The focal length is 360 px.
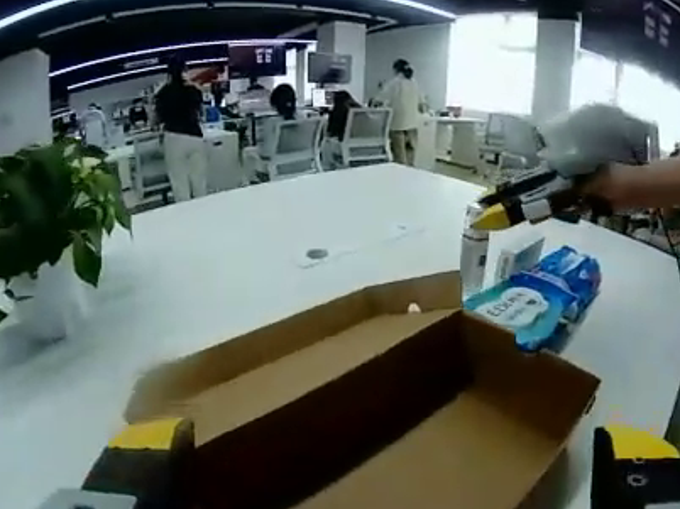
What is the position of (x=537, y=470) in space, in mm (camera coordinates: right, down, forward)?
(163, 190, 232)

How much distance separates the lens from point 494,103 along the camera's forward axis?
430.0 cm

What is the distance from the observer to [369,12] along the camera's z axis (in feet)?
15.941

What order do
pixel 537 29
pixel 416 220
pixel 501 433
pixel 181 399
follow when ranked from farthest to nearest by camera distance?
pixel 537 29 > pixel 416 220 > pixel 181 399 > pixel 501 433

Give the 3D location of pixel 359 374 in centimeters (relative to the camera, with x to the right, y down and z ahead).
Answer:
(1.3, 9.3, 26.6)

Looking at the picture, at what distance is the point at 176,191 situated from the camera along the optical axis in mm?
2665

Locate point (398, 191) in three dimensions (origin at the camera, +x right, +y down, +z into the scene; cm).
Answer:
(16.8, -18.3, 102.2)

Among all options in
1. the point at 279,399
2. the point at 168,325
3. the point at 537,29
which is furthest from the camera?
the point at 537,29

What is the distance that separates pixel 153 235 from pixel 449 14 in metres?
5.374

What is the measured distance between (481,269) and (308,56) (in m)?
3.548

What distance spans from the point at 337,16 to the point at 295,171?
417.7cm

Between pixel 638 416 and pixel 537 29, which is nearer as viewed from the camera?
pixel 638 416

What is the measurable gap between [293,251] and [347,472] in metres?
0.457

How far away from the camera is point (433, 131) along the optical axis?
4.035m

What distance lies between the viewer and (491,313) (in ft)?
1.294

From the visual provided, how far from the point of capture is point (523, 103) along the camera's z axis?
3.996 m

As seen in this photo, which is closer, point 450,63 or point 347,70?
point 347,70

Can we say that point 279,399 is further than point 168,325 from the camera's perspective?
No

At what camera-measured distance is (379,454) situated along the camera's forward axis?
0.906ft

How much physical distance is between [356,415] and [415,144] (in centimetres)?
385.9

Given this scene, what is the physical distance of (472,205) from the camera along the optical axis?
415mm

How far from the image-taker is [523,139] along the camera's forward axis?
370.7cm

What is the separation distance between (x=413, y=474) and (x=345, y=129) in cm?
298.7
